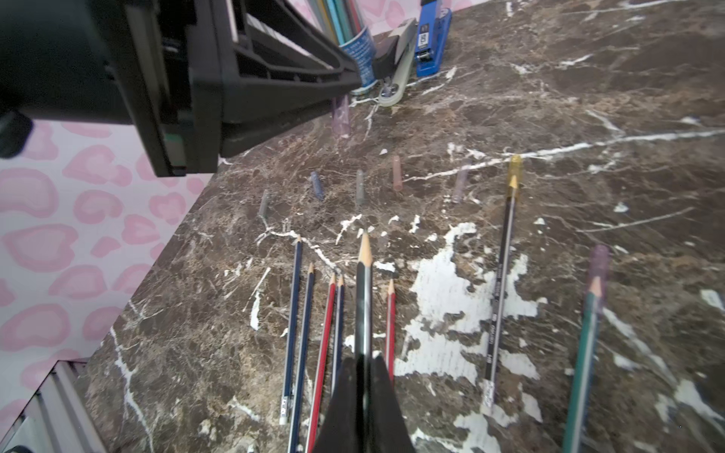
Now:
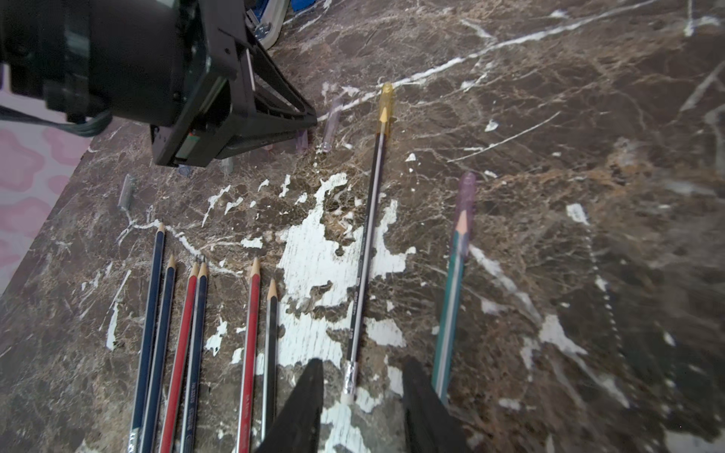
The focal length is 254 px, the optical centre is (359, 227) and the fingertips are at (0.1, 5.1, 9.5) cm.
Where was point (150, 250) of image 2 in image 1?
[287, 254]
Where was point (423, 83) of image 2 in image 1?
[550, 160]
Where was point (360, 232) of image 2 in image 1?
[491, 275]
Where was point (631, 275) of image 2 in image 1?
out of view
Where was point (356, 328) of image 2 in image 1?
[494, 355]
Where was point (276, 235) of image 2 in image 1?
[408, 264]
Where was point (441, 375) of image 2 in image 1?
[580, 412]
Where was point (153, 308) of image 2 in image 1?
[295, 303]
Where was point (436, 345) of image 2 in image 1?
[572, 385]
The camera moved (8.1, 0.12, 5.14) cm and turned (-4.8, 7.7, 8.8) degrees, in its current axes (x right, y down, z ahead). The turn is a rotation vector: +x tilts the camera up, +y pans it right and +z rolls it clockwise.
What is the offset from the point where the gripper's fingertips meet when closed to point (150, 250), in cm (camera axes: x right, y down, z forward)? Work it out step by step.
Match in image 1: (287, 254)
Lens distortion: small
With the camera's turn undone = (287, 254) rotated by (4.8, -7.7, -8.8) degrees = (253, 247)
Parallax in x = 253 − 150 = 103 px
Pixels from centre = 253 − 359 = -106 px
Depth = (focal length × move right − pixels from centre × move ahead) ÷ parallax = (254 × 8.1 − (-106) × 5.14) ÷ 103 = (2057.4 − (-544.84)) ÷ 103 = 2602.24 ÷ 103 = 25.3 cm
Right of the camera ≈ -20.9 cm
Down from the camera ≈ 2.1 cm
Offset = (right, down, depth) − fingertips = (-20.9, 2.1, 25.3) − (0.1, 5.1, 9.5) = (-21.0, -3.0, 15.8) cm
Is that point where the fingertips would close? no
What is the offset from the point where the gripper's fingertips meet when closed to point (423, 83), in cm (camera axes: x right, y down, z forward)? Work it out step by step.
Match in image 1: (550, 160)
Lens distortion: small
With the camera's turn undone = (550, 160) rotated by (4.8, -7.7, -8.8) degrees = (493, 119)
Parallax in x = 493 − 423 = 70 px
Pixels from centre = 493 − 359 = 134 px
Depth = (focal length × move right − pixels from centre × move ahead) ÷ parallax = (254 × 8.1 − 134 × 5.14) ÷ 70 = (2057.4 − 688.76) ÷ 70 = 1368.64 ÷ 70 = 19.6 cm
Right of the camera ≈ 5.0 cm
Down from the camera ≈ -10.4 cm
Offset = (right, down, depth) − fingertips = (5.0, -10.4, 19.6) − (0.1, 5.1, 9.5) = (4.9, -15.5, 10.1) cm
Is that point where the fingertips would close? no
